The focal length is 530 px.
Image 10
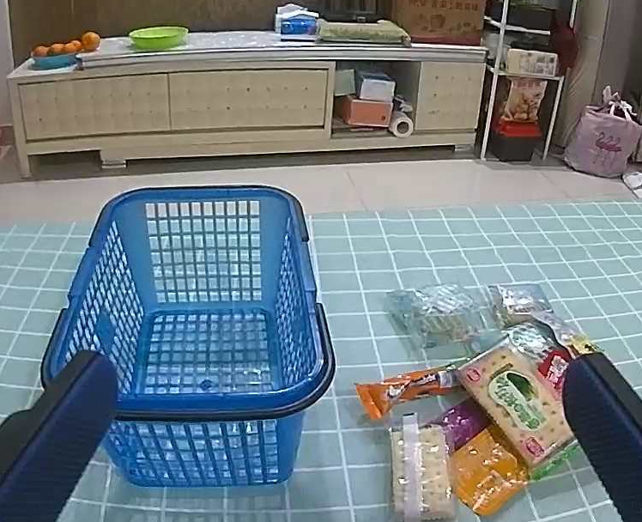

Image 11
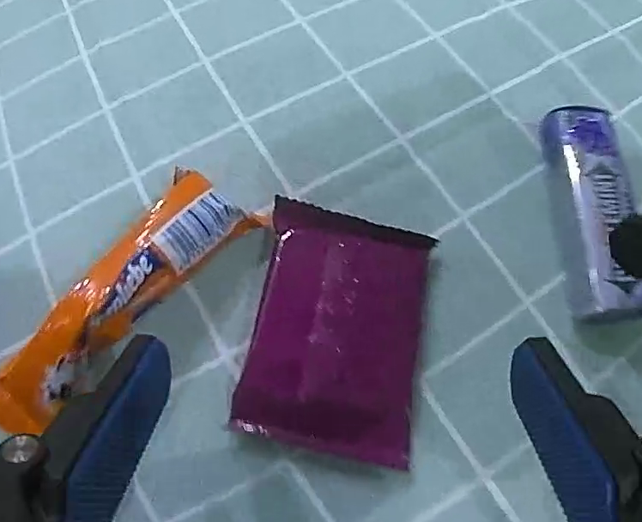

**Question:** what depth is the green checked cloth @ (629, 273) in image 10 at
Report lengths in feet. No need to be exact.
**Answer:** ~2 feet

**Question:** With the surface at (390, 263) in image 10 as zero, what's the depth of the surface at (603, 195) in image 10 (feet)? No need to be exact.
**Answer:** ~4 feet

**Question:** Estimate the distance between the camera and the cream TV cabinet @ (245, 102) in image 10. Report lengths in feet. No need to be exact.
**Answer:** ~6 feet

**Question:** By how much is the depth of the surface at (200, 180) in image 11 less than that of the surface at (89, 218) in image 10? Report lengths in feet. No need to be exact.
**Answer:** 4 feet

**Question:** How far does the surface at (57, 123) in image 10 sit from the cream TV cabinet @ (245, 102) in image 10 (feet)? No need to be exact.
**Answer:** ~2 feet

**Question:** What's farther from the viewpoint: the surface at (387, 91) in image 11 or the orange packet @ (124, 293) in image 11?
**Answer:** the surface at (387, 91) in image 11

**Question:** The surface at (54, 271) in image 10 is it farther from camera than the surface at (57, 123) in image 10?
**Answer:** no

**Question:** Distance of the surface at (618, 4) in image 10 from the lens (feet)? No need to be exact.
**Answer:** ~5 feet

